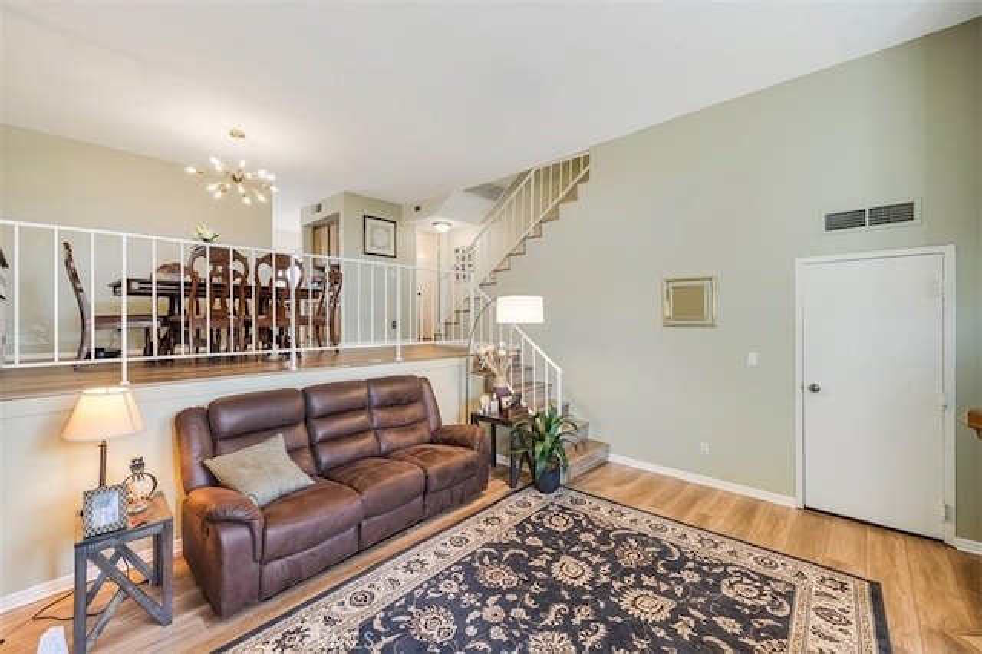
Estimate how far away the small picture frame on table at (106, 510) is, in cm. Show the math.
Opposite edges: (104, 485), (104, 534)
Real size ≈ 23.7 cm
Size in the image = 534 - 485 = 49 px
Focal length ≈ 420 px
Distance from the camera = focal length * real size / size in the image = 420 * 23.7 / 49 = 203.1 cm
